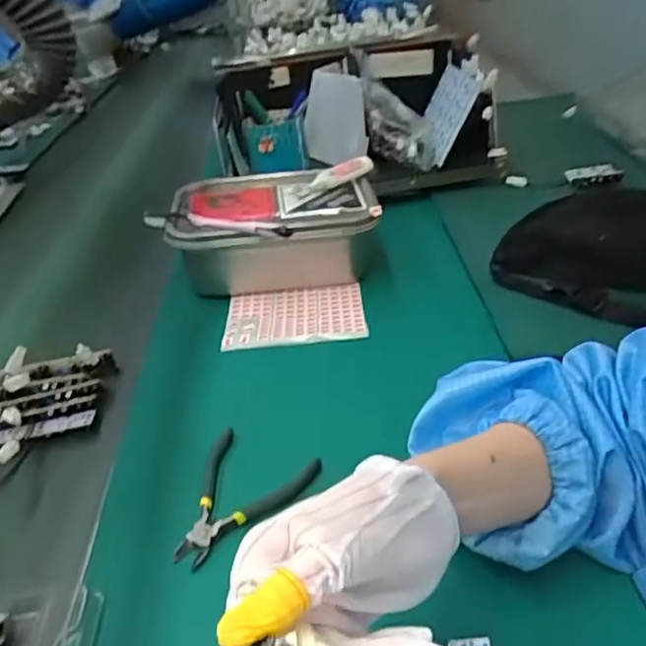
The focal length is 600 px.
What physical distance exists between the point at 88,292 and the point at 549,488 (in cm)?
69.0

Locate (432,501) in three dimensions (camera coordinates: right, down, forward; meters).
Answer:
(0.053, 0.087, 0.289)

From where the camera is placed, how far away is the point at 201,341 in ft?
2.076

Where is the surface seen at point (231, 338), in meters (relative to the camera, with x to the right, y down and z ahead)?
(-0.097, 0.016, 0.633)

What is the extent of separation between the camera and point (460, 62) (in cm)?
85.7

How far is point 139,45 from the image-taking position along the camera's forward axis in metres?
2.112

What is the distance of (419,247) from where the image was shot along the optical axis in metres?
0.757

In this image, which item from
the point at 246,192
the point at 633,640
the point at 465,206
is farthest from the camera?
the point at 465,206

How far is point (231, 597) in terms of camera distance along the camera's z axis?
0.835 feet

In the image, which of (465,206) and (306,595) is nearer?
(306,595)

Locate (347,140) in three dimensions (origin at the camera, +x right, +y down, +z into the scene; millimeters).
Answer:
(35, -268, 876)

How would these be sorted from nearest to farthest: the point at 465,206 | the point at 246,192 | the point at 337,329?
the point at 337,329
the point at 246,192
the point at 465,206

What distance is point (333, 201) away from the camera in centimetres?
70.0

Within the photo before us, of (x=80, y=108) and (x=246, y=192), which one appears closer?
(x=246, y=192)

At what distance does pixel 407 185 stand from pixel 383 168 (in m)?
0.050

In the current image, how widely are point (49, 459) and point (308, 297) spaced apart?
31.2cm

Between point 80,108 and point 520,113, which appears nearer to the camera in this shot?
point 520,113

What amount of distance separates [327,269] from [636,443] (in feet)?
1.336

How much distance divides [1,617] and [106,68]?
188.9 cm

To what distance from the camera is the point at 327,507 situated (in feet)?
0.888

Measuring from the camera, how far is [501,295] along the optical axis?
682 millimetres

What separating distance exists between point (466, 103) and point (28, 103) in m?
0.676

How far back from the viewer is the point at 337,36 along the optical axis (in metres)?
1.094
